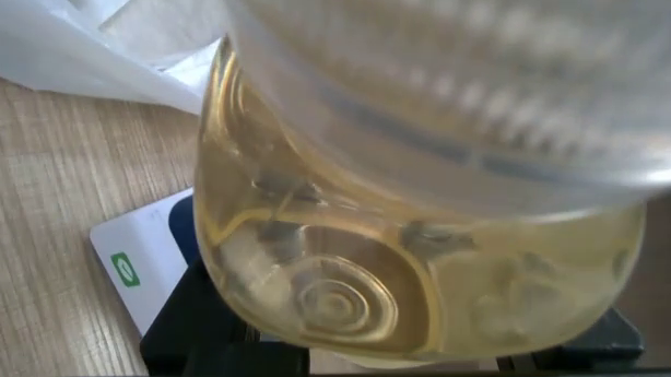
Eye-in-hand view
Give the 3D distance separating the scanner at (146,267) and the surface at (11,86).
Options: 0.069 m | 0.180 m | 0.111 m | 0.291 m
0.111 m
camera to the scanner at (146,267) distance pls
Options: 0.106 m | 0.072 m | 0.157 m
0.157 m
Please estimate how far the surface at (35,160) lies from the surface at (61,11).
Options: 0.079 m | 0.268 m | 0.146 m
0.079 m
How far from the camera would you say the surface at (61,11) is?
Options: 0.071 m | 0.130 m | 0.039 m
0.130 m
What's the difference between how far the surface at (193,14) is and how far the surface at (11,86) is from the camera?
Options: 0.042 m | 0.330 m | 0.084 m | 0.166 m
0.084 m
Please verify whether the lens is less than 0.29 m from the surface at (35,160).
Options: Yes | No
Yes
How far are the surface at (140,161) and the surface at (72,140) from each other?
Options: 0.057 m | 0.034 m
0.034 m
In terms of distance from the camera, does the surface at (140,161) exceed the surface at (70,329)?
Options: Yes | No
Yes
